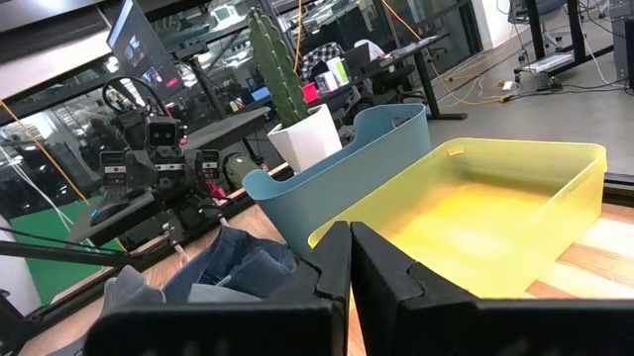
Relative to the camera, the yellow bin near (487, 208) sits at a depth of 0.388 meters.
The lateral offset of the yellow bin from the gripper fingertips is 0.189 meters right.
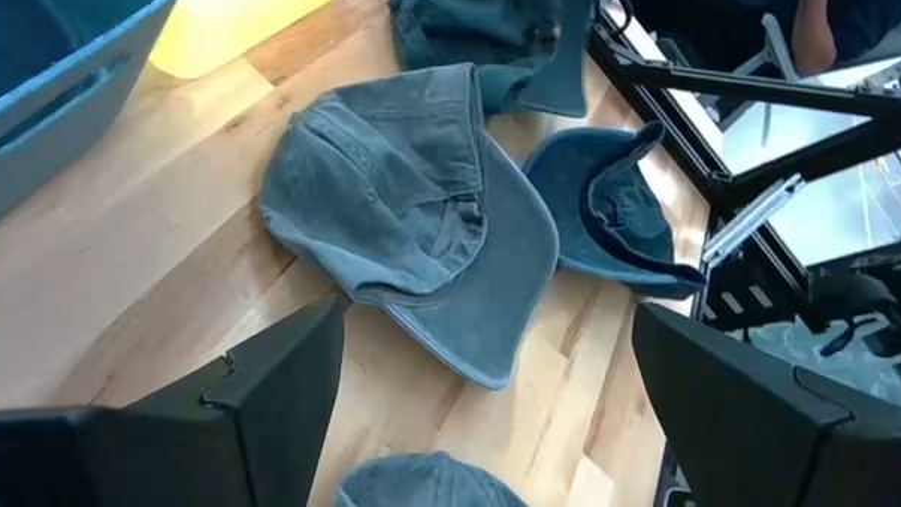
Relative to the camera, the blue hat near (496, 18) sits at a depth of 0.421 meters.
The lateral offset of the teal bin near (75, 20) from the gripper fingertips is 0.221 meters left.
